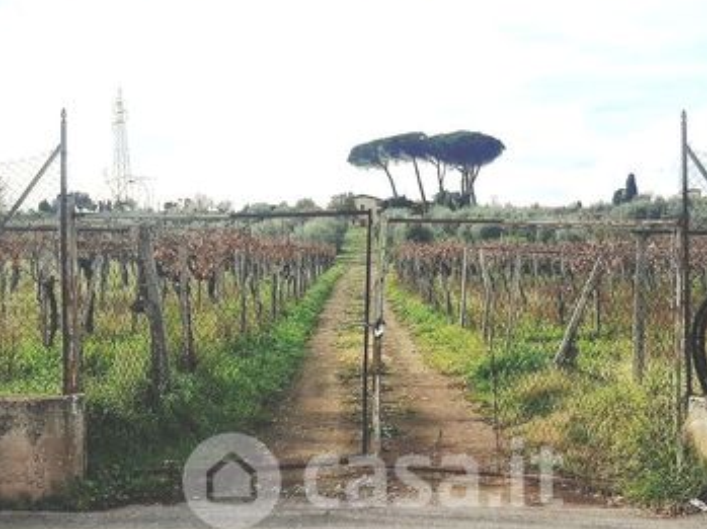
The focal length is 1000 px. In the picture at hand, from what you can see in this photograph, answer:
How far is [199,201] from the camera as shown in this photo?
25.0 m

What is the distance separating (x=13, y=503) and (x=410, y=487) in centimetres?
278

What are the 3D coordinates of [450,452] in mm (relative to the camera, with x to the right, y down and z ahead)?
(851, 1644, 8805)

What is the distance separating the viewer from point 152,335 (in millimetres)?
9614

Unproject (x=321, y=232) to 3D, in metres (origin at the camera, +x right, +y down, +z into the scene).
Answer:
(-1.98, -1.99, 61.55)

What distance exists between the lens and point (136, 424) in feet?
26.9

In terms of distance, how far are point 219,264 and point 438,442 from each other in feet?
31.4

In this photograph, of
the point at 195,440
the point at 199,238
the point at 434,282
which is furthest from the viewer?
the point at 434,282

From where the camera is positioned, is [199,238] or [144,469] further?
[199,238]

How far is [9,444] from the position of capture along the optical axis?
270 inches

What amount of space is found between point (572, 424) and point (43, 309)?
6798 millimetres

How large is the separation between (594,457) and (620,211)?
2682cm

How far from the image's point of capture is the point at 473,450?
889 centimetres

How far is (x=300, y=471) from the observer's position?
798cm

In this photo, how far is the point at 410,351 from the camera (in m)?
17.1

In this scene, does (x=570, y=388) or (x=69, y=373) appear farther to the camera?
(x=570, y=388)

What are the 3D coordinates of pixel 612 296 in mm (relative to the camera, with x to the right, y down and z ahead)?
(5708, 712, 21994)

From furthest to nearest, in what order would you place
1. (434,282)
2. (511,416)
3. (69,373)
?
1. (434,282)
2. (511,416)
3. (69,373)

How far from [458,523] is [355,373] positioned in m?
7.60

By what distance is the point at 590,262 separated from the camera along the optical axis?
70.0 ft

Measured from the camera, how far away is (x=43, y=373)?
10.0 meters

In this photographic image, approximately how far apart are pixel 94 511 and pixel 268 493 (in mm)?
1224
